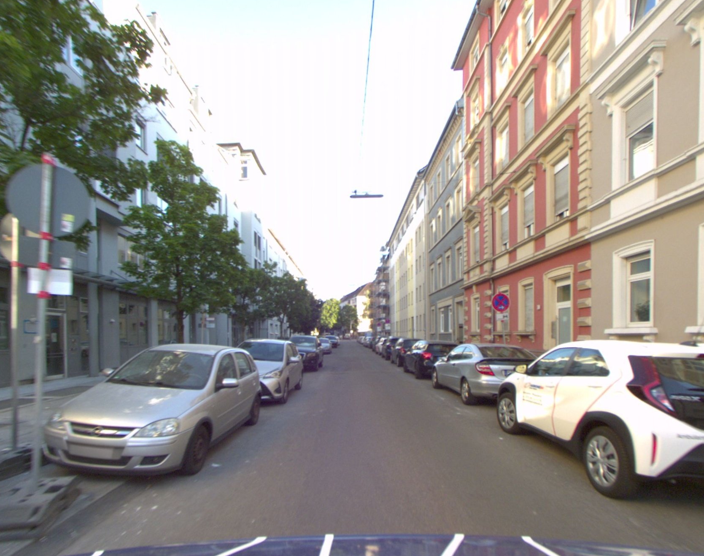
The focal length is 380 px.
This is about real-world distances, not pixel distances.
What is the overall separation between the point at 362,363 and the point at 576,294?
12520 millimetres

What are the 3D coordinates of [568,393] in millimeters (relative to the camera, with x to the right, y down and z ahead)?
(2470, 1337, 4405)

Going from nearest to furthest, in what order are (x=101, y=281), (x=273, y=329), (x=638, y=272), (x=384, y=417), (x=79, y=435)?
(x=79, y=435) < (x=384, y=417) < (x=638, y=272) < (x=101, y=281) < (x=273, y=329)

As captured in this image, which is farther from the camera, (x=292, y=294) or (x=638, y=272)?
(x=292, y=294)

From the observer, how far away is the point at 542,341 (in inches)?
548

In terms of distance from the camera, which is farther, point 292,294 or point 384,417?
point 292,294

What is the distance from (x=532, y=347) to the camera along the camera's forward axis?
48.2ft

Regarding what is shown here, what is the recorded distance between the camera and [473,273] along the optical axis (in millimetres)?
21127

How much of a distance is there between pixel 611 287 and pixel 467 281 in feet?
37.9

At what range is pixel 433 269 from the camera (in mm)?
31490

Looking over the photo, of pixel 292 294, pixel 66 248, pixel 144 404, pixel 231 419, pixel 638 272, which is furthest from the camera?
pixel 292 294

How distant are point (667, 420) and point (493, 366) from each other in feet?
15.6

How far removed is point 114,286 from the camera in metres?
13.6

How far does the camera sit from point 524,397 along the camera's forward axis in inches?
212

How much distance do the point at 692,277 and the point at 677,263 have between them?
473 millimetres

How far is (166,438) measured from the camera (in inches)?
145

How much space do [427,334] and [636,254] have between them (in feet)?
77.6

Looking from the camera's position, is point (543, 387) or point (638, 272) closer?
point (543, 387)

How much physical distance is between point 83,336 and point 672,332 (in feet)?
63.6

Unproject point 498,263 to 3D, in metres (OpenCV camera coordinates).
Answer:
(6.57, -0.50, 18.29)

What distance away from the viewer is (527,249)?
1551 centimetres

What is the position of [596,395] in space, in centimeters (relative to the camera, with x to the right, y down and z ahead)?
(246, 121, 390)

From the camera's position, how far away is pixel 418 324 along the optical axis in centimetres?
3792
